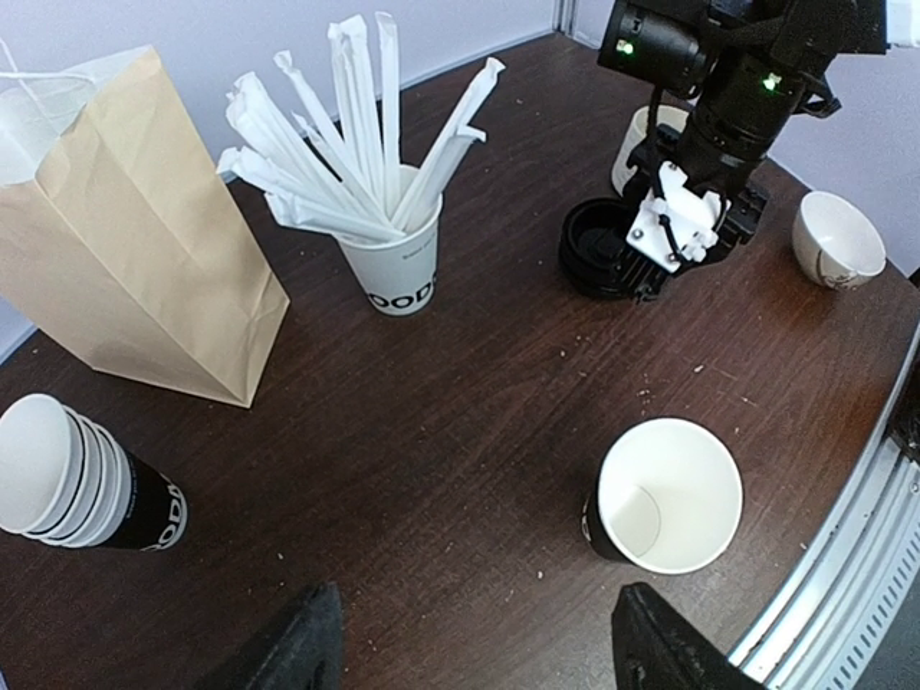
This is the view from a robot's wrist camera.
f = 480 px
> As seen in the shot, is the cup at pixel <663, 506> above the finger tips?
yes
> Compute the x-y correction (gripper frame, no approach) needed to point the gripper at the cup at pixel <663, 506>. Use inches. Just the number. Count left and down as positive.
(-5.5, 5.9)
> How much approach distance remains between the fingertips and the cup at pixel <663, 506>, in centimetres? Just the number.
19.6
